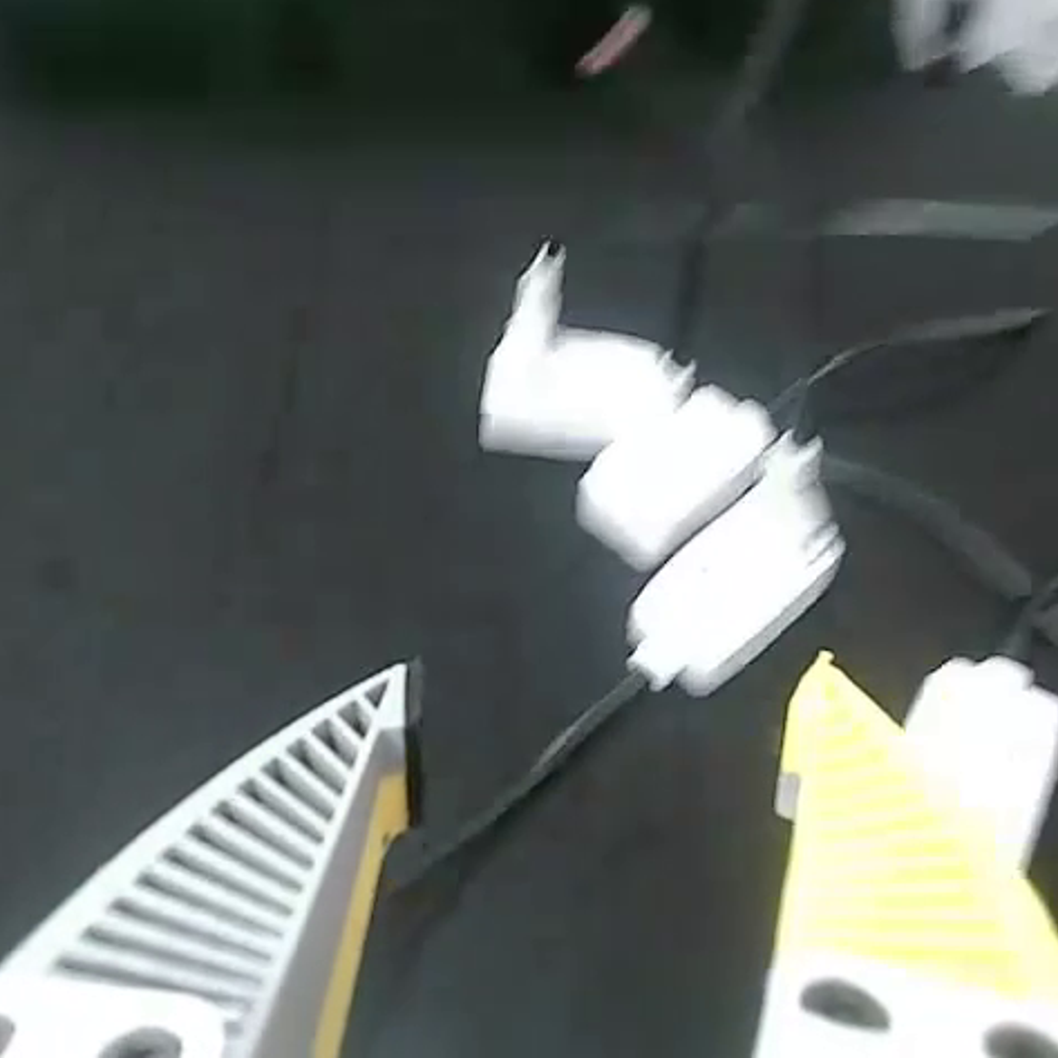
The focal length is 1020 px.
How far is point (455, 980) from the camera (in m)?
0.22
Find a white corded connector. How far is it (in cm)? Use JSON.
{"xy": [567, 388], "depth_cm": 29.5}
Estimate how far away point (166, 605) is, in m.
0.27
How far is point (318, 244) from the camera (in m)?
0.36
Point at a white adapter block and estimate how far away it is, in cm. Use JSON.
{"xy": [745, 578], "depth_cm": 25.2}
